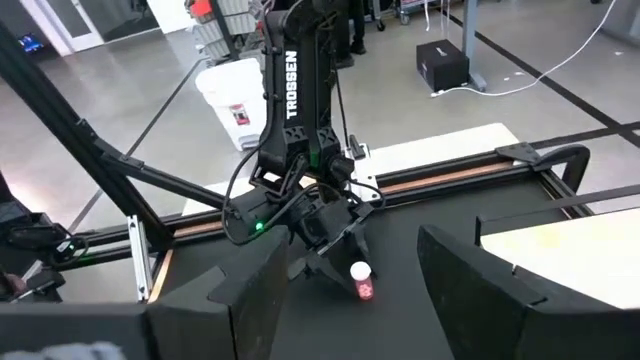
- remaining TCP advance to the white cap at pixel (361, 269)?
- 280 millimetres.
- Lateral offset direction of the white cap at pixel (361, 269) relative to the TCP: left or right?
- Right.
